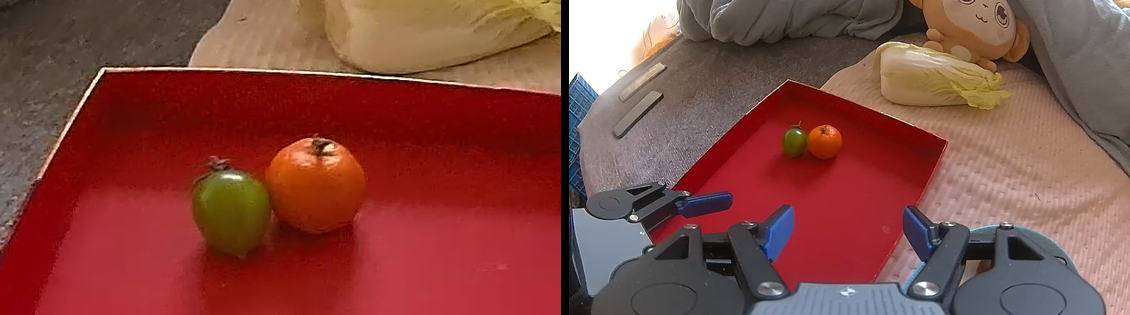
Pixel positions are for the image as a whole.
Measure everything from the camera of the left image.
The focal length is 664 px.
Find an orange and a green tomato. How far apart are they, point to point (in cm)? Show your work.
Orange: pixel (316, 185), depth ~ 25.8 cm
Green tomato: pixel (232, 214), depth ~ 24.9 cm
Gap across the image ~ 3.4 cm
Depth gap = 25.8 - 24.9 = 0.9 cm
Straight-line distance = sqrt(gap across the image**2 + depth gap**2) = sqrt(3.4**2 + 0.9**2) = 3.5 cm
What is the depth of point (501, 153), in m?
0.319
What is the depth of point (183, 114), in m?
0.310
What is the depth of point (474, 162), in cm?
31.2
